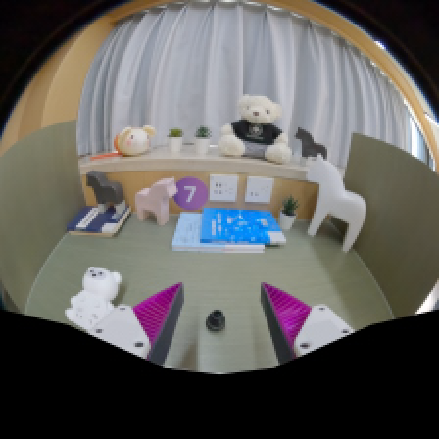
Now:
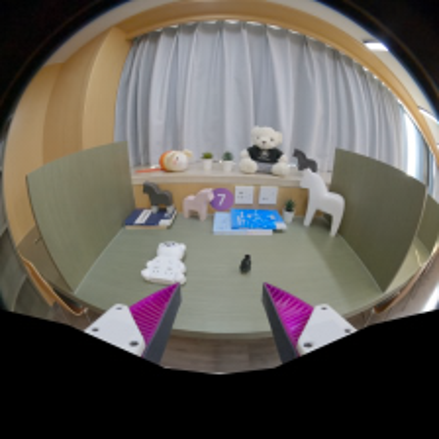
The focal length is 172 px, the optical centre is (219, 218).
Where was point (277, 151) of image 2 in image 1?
[274, 129]
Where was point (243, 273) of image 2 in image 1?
[212, 332]
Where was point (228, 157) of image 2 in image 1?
[203, 134]
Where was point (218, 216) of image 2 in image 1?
[183, 219]
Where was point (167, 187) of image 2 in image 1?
[118, 177]
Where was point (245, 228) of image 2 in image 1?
[223, 241]
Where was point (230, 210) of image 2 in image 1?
[202, 210]
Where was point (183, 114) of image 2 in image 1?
[153, 86]
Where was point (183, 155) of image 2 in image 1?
[142, 133]
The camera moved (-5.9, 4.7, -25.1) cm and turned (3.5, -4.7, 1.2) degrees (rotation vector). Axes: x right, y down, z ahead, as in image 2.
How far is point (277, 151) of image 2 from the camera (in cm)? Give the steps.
Same point in image 1: (274, 129)
Lens distortion: too large to triangulate
Depth by eye ≈ 77.5 cm
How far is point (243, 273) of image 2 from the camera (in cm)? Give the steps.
Same point in image 1: (212, 332)
Lens distortion: too large to triangulate
Depth by eye ≈ 49.5 cm
